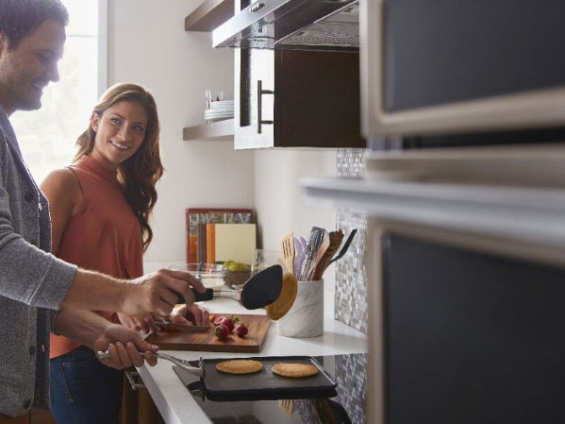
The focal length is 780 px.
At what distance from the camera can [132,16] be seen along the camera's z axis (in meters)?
3.28

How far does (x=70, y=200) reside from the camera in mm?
2102

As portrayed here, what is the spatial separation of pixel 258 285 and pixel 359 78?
0.61 metres

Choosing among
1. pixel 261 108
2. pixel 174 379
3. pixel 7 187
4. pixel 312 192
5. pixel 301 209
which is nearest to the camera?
pixel 312 192

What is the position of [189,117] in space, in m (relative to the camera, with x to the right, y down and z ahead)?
(-0.40, -0.41, 3.34)

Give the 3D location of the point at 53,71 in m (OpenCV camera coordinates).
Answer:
(-0.47, -0.29, 1.59)

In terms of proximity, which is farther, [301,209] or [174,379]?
[301,209]

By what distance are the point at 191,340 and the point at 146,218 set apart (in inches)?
21.2

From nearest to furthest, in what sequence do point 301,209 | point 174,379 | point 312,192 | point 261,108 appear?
point 312,192
point 174,379
point 261,108
point 301,209

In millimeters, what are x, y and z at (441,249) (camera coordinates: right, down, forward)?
(124, 29, 613)

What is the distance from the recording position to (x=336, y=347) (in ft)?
6.60

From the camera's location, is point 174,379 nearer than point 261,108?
Yes

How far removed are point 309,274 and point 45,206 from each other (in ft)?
2.52

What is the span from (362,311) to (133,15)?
1.79 metres

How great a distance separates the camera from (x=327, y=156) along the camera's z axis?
253 centimetres

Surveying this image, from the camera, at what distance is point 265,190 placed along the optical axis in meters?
3.26

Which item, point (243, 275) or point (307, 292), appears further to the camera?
point (243, 275)

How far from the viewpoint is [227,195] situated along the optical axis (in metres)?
3.40

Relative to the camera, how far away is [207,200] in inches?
133

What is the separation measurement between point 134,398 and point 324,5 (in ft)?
3.89

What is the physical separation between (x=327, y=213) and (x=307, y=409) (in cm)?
107

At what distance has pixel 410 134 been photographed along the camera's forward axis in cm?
61

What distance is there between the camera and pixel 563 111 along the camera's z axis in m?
0.44
